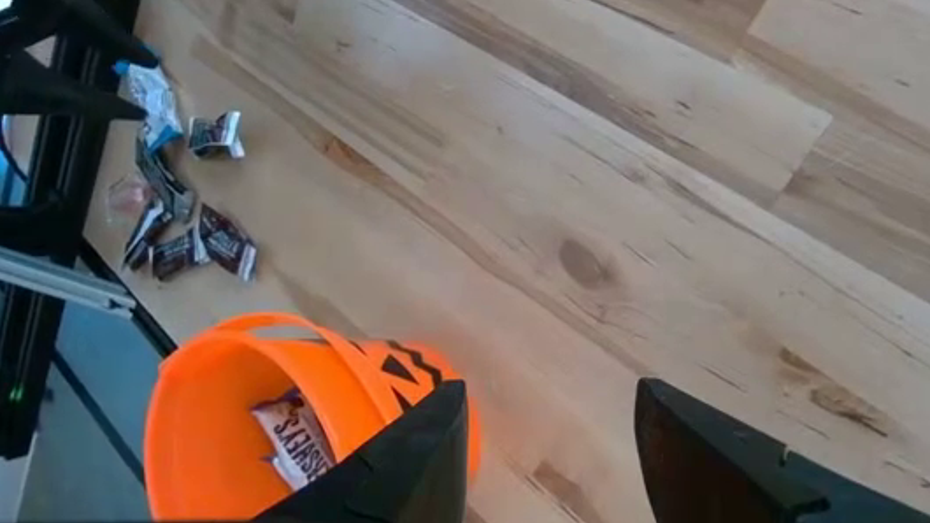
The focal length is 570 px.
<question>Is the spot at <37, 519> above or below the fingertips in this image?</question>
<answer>below</answer>
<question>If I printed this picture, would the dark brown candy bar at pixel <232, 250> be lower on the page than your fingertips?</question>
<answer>no</answer>
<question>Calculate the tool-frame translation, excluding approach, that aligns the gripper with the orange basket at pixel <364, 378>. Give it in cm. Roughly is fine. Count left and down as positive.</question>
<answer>(7, 6)</answer>
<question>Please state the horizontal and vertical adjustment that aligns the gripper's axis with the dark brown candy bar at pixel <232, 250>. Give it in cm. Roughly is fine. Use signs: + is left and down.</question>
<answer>(21, 5)</answer>
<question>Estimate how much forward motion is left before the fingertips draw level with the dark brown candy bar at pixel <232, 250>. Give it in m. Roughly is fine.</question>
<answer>0.30</answer>
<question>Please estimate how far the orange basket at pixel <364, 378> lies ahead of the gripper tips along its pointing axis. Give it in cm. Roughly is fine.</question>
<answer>13</answer>
